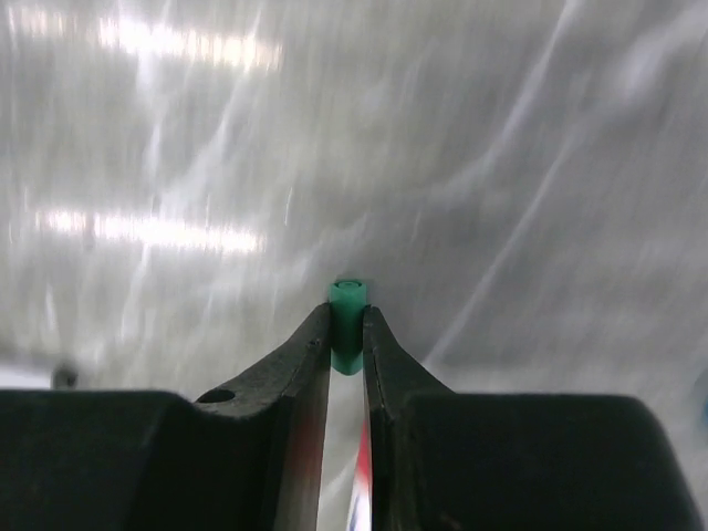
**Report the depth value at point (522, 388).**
Approximately 6.6 in

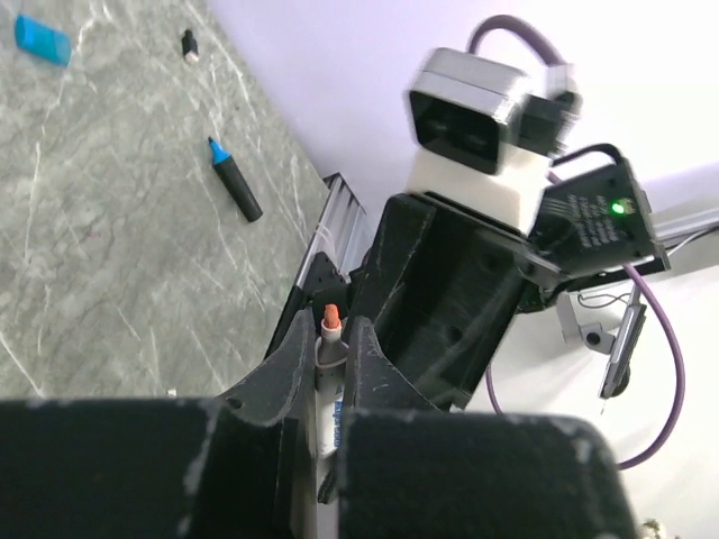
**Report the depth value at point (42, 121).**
Approximately 12.5 in

